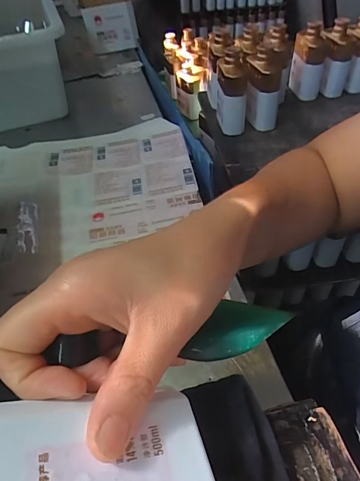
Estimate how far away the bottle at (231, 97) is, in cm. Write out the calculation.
Opposite edges: (232, 47), (231, 136)
Actual span ≈ 20.1 cm
Apparent span = √((232 − 231)² + (136 − 47)²) = 89 px
Focal length ≈ 350 px
Distance = focal length × actual span / apparent span = 350 × 20.1 / 89 = 79.0 cm
